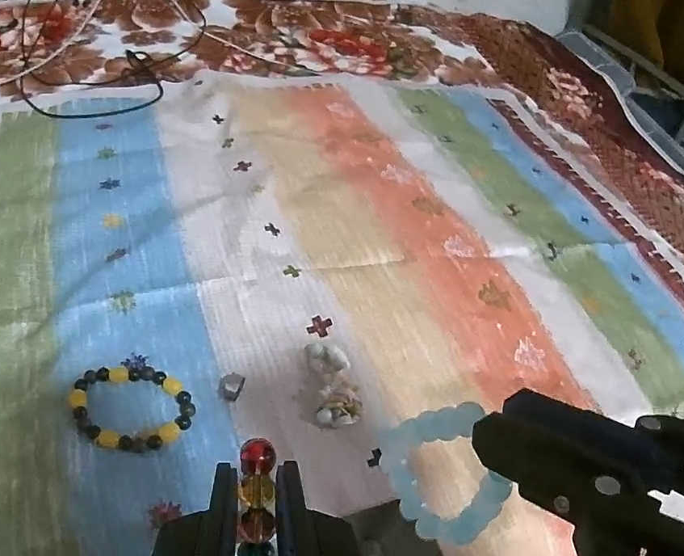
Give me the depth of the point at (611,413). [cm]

Approximately 38.8 centimetres

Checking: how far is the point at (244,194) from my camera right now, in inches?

Approximately 18.6 inches

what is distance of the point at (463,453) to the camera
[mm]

Approximately 323 millimetres

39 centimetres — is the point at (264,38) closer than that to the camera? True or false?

False

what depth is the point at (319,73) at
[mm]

Approximately 754 millimetres

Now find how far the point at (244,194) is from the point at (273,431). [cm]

Approximately 25.1 centimetres

